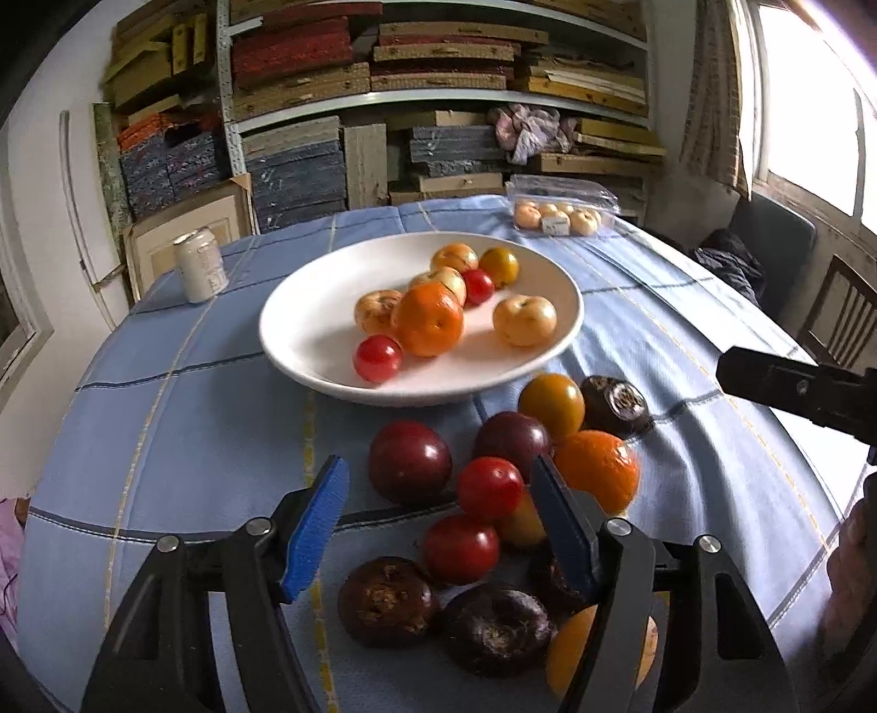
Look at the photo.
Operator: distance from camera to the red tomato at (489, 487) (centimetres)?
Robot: It's roughly 12.3 centimetres from the lens.
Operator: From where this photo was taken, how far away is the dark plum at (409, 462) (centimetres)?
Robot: The dark plum at (409, 462) sits about 14.4 centimetres away.
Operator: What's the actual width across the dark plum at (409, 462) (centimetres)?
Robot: Roughly 4.0 centimetres.
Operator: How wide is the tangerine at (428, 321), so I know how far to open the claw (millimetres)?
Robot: About 45 millimetres.
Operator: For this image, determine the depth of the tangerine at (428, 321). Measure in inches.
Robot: Its depth is about 8.1 inches.
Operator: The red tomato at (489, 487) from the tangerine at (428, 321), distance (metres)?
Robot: It's about 0.115 metres.
